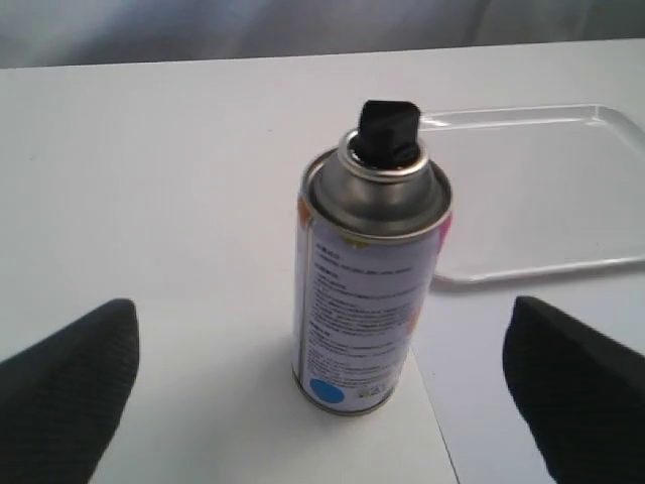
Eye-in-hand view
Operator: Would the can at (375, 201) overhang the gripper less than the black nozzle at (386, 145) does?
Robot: No.
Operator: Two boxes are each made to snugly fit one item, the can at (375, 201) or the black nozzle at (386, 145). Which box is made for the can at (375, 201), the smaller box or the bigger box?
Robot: The bigger box.
